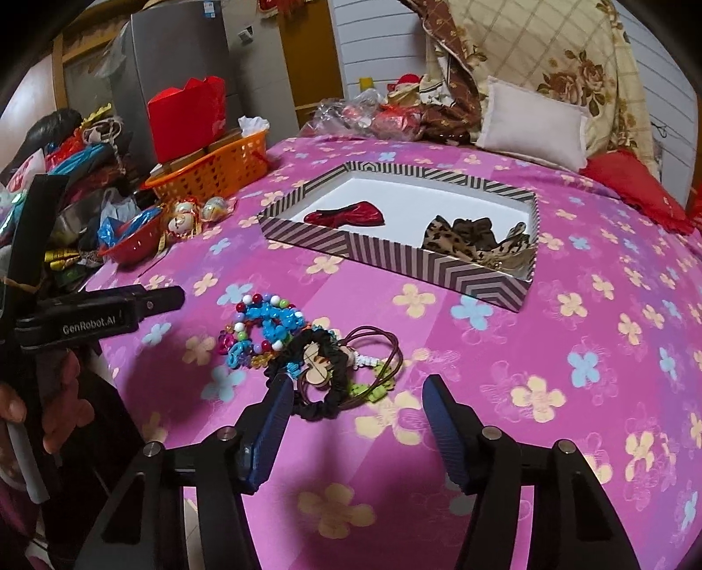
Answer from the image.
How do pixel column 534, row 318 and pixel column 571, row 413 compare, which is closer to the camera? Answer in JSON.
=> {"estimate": "pixel column 571, row 413"}
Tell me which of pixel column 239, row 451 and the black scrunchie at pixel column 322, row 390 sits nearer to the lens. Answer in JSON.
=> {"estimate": "pixel column 239, row 451"}
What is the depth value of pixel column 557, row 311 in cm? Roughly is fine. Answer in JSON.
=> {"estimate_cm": 20}
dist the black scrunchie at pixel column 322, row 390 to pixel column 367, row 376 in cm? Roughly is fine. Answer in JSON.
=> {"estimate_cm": 3}
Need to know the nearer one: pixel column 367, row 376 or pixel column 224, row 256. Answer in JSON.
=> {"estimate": "pixel column 367, row 376"}
